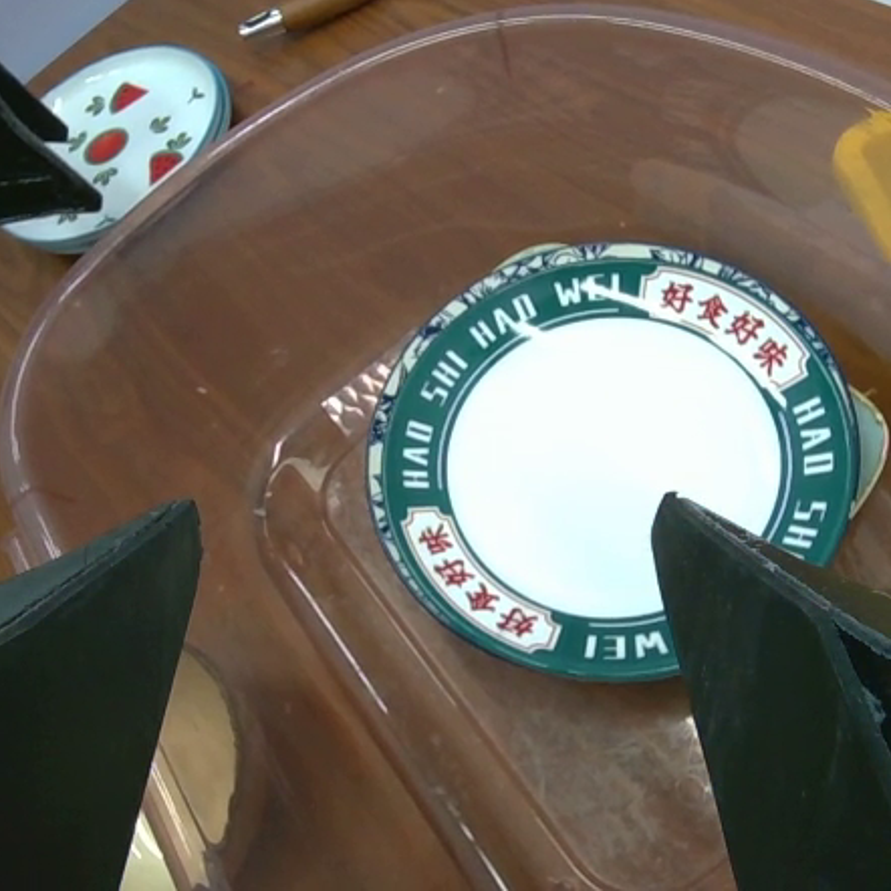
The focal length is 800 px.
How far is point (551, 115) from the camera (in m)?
0.366
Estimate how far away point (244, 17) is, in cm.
68.9
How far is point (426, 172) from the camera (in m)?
0.398
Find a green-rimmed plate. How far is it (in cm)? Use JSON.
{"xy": [601, 377], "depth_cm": 37.6}
